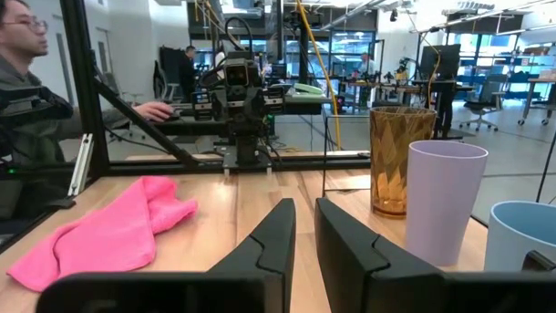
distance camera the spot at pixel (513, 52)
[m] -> Approximately 5.080 m.
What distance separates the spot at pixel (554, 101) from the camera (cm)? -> Estimated at 469.9 cm.
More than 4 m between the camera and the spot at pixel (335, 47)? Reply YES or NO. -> YES.
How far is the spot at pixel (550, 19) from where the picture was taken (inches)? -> Its depth is about 191.4 in.
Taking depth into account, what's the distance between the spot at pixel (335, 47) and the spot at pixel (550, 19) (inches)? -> About 138.4 in, straight-line.
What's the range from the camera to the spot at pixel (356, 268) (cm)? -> Maybe 6.6 cm.
